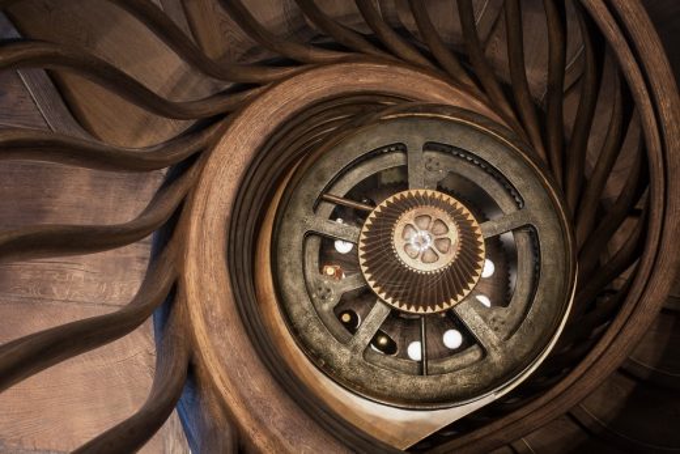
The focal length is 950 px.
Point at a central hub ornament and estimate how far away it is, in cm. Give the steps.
Pixel: (421, 251)
Opposite edges: (364, 224), (477, 279)
Size in the image = √((477 - 364)² + (279 - 224)²) = 126 px
Real size ≈ 47.2 cm
Depth = focal length × real size / size in the image = 950 × 47.2 / 126 = 355.9 cm
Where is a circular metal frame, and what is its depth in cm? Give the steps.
Pixel: (480, 321)
Opposite edges: (315, 153), (535, 363)
Size in the image = √((535 - 315)² + (363 - 153)²) = 304 px
Real size ≈ 112.8 cm
Depth = focal length × real size / size in the image = 950 × 112.8 / 304 = 352.5 cm
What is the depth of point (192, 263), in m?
3.109
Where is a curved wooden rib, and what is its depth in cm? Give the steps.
Pixel: (581, 115)
Opposite edges: (573, 209), (581, 8)
Size in the image = √((581 - 573)² + (209 - 8)²) = 201 px
Real size ≈ 74.8 cm
Depth = focal length × real size / size in the image = 950 × 74.8 / 201 = 353.5 cm
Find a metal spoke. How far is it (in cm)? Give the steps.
Pixel: (424, 344)
Opposite edges: (423, 315), (424, 374)
Size in the image = √((424 - 423)² + (374 - 315)²) = 59 px
Real size ≈ 21.7 cm
Depth = focal length × real size / size in the image = 950 × 21.7 / 59 = 349.4 cm
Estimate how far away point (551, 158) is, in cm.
369.5
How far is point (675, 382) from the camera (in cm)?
355.2
